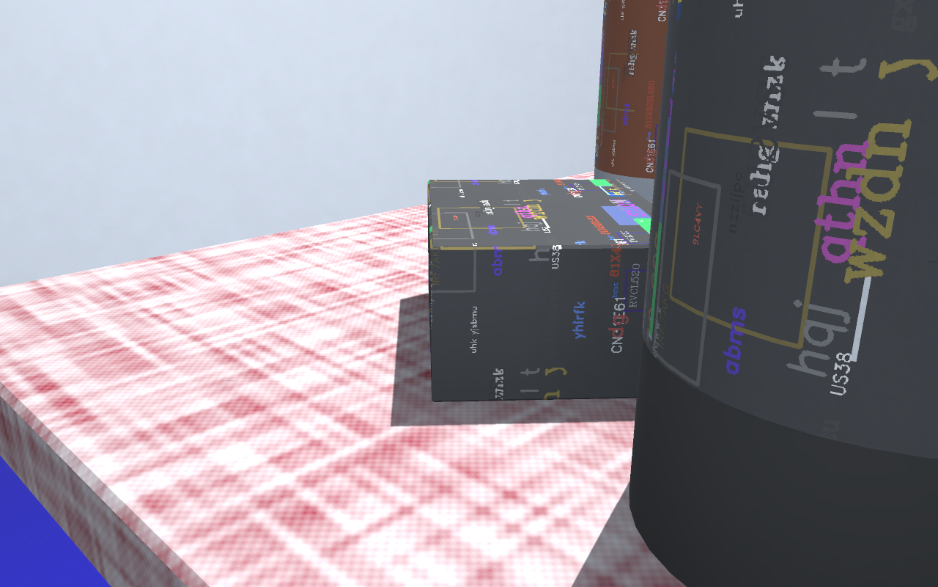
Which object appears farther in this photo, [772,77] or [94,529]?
[94,529]

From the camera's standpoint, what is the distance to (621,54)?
12.93 inches

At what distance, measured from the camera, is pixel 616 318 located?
8.49 inches

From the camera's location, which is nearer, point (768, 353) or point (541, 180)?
point (768, 353)

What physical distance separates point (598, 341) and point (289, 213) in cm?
235.9

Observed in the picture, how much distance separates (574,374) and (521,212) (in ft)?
0.18

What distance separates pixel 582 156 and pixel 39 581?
214.7cm

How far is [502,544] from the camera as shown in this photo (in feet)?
0.53

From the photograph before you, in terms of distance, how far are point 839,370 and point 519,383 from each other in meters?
0.11

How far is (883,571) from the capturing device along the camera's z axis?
0.12 meters

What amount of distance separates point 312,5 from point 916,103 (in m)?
2.42

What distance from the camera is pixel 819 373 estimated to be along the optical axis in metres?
0.12

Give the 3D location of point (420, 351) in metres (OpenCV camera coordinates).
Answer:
(-0.016, 0.019, 0.256)

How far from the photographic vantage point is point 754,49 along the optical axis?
11.6 centimetres

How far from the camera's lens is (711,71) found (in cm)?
12.5

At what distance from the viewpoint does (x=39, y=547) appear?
1.17m

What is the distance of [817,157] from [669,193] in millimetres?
32

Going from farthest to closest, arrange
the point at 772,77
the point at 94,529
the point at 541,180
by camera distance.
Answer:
the point at 541,180
the point at 94,529
the point at 772,77

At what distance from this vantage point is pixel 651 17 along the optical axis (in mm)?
315

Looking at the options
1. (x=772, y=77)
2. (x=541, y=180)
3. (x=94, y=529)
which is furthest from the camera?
(x=541, y=180)

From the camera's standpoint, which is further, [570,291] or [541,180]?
[541,180]

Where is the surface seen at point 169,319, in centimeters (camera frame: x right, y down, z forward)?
(-10.8, 0.9, 28.2)

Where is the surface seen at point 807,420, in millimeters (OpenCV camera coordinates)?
(53, 20, 123)
